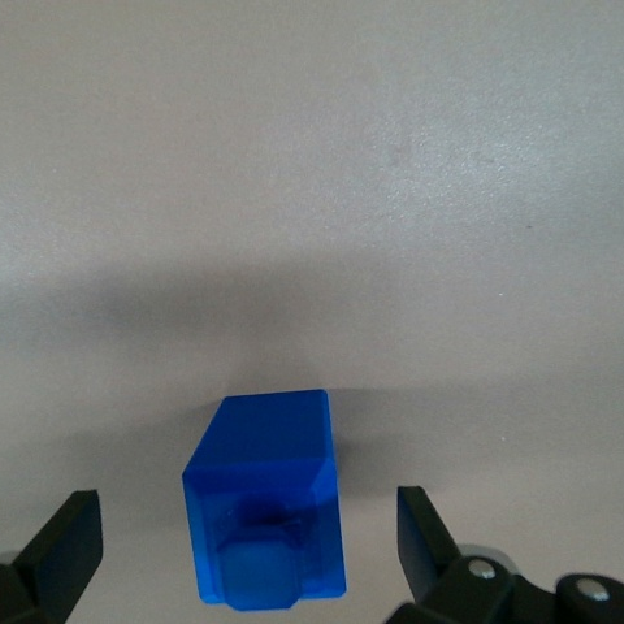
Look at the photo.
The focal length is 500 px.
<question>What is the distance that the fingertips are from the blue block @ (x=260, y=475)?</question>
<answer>0.3 inches in a straight line.</answer>
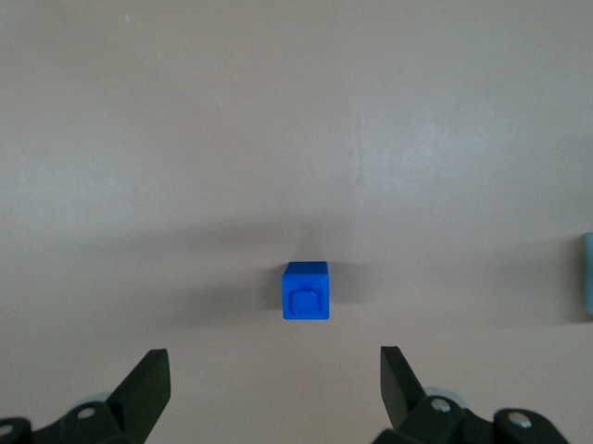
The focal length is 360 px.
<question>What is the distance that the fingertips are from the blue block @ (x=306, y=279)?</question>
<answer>7.8 inches in a straight line.</answer>
